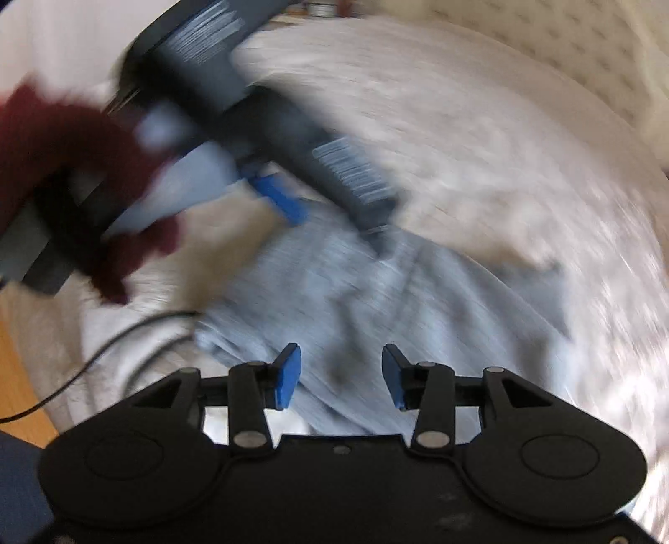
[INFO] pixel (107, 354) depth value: 0.211 metres.
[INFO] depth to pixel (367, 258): 0.289 metres.
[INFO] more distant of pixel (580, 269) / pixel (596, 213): Pixel (596, 213).
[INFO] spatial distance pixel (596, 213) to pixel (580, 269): 0.220 metres.
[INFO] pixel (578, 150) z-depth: 0.618 metres.
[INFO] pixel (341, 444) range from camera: 0.060 metres.
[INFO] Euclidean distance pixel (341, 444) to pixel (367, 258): 0.238 metres.
